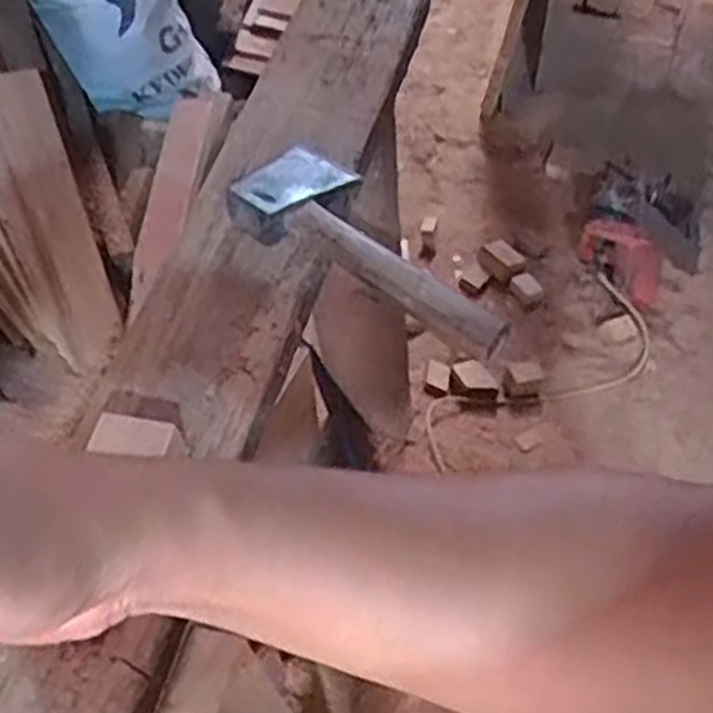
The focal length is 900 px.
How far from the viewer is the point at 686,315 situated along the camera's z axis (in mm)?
1731

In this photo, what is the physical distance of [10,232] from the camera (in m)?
1.27

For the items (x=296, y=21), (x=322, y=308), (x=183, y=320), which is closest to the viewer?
(x=183, y=320)

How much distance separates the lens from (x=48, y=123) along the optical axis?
127.2cm

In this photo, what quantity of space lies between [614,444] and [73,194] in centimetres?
99.7

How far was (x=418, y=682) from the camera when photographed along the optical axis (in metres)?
0.33

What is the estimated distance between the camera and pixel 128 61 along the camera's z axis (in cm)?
158.5

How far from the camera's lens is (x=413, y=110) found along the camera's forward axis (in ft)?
6.70

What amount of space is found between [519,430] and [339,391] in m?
0.41

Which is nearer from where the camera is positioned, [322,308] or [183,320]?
[183,320]

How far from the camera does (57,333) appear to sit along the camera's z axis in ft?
4.42

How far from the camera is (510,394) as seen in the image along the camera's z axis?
161.1 cm

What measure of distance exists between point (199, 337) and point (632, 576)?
45.8cm

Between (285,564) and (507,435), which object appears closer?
(285,564)

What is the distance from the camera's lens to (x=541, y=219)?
2.09m

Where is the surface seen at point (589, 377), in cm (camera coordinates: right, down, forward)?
(42.7, 3.8, 165.0)

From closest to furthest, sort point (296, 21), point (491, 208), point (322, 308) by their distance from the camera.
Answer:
point (296, 21)
point (322, 308)
point (491, 208)

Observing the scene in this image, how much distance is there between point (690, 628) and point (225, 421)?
418mm

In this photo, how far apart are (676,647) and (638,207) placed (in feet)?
4.88

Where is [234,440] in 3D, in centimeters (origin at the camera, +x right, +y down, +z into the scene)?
(-9.0, 6.2, 66.3)

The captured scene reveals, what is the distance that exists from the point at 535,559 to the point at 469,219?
1705 mm

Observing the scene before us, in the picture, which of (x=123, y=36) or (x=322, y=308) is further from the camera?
(x=123, y=36)

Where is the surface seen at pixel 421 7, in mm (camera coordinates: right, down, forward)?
(64, -346, 893)
